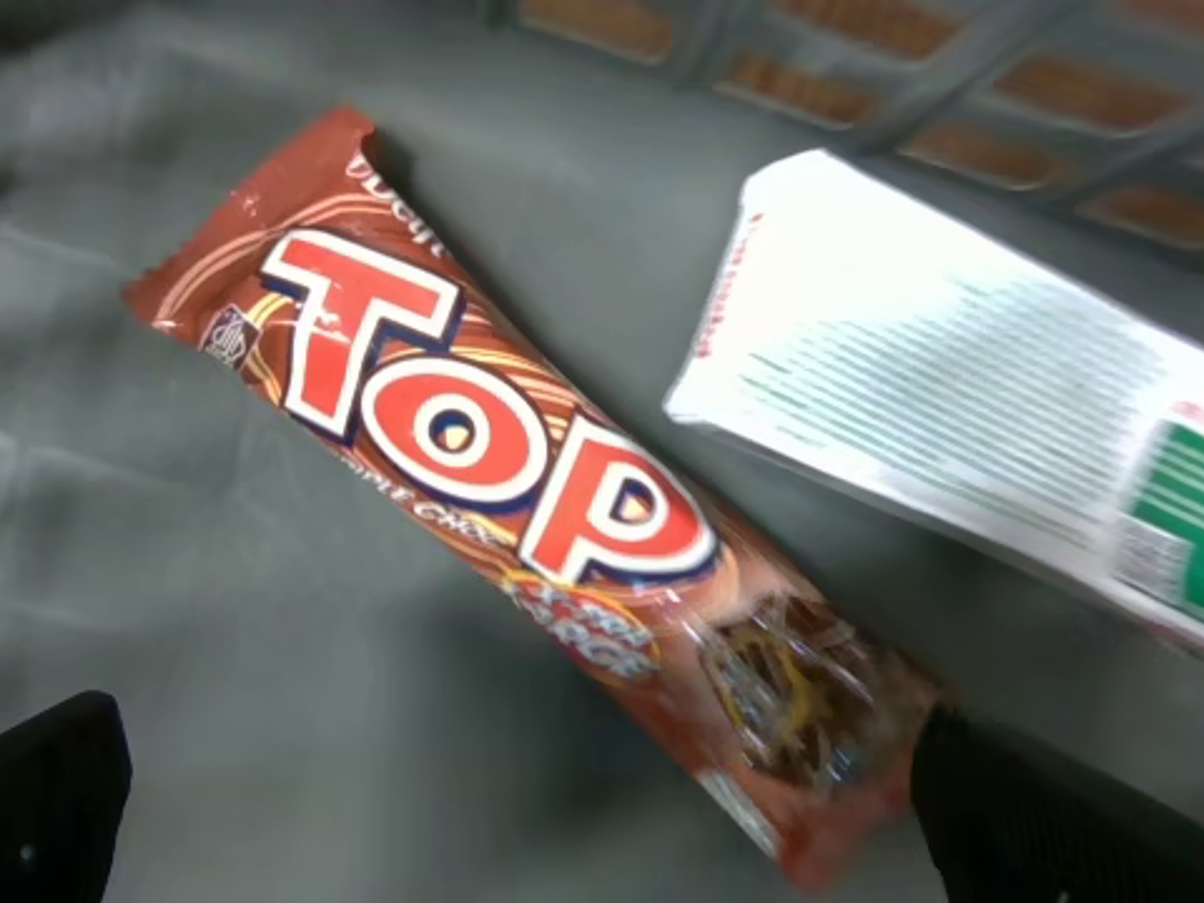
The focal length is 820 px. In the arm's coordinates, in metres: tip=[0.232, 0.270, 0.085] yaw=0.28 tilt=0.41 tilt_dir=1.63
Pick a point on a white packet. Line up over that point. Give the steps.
White packet: pixel (939, 374)
Spot straight below the gripper: (479, 600)
Offset right in the image ≈ 0.081 m
Offset up in the image ≈ 0.045 m
Image right, in the arm's axes = (cos(yaw), sin(yaw)) = (cos(0.28), sin(0.28)) = (0.961, 0.276)
Image up, in the arm's axes = (-sin(yaw), cos(yaw)) = (-0.276, 0.961)
Move = offset right × image right + offset up × image up = 0.081 × (0.961, 0.276) + 0.045 × (-0.276, 0.961) = (0.065, 0.066) m
Goal = tip + move = (0.232, 0.270) + (0.065, 0.066) = (0.297, 0.336) m
Length of the move = √(0.065² + 0.066²) = 0.093 m
Lined up already (within 0.02 m)? 0.093 ≥ 0.02, so no
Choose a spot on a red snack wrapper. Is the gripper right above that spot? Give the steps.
Red snack wrapper: pixel (314, 289)
Spot straight below the gripper: (479, 600)
Offset right in the image ≈ -0.029 m
Offset up in the image ≈ 0.058 m
Image right, in the arm's axes = (cos(yaw), sin(yaw)) = (cos(0.28), sin(0.28)) = (0.961, 0.276)
Image up, in the arm's axes = (-sin(yaw), cos(yaw)) = (-0.276, 0.961)
Move = offset right × image right + offset up × image up = -0.029 × (0.961, 0.276) + 0.058 × (-0.276, 0.961) = (-0.044, 0.048) m
Goal = tip + move = (0.232, 0.270) + (-0.044, 0.048) = (0.188, 0.318) m
Length of the move = √((-0.044)² + 0.048²) = 0.065 m
Lined up (within 0.02 m)? 0.065 ≥ 0.02, so no
